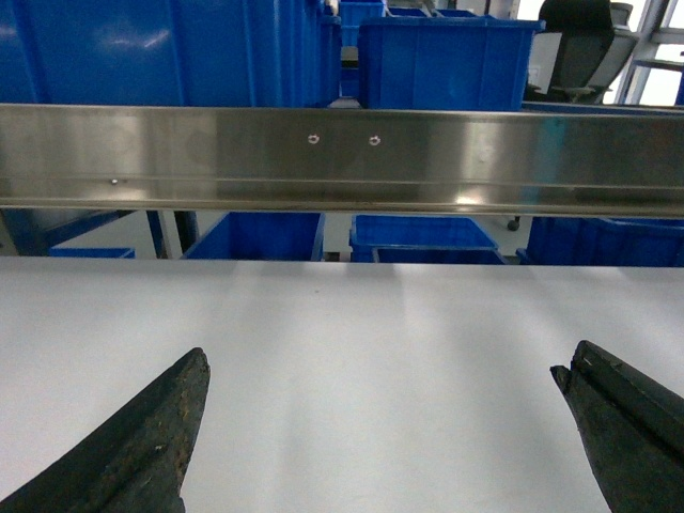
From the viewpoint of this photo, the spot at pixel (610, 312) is 45.0 cm away.
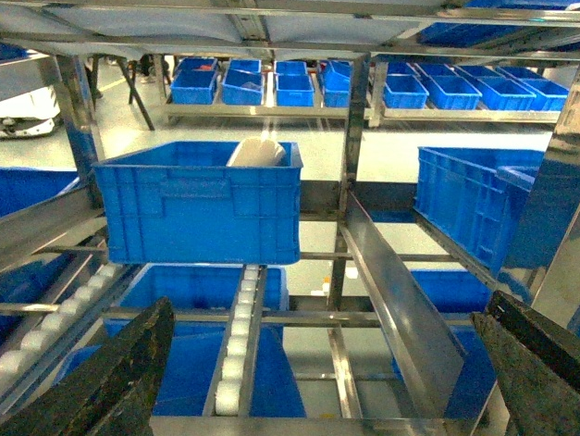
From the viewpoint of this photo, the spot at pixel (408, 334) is 46.8 cm away.
